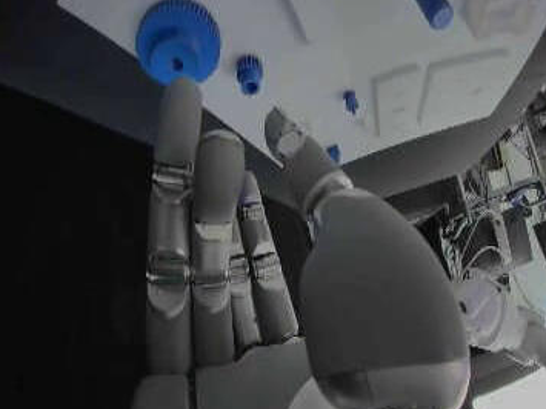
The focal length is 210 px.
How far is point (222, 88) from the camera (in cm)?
16.4
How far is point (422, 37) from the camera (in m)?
0.134
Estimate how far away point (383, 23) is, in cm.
12.4
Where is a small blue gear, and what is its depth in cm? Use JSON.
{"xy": [251, 73], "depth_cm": 13.8}
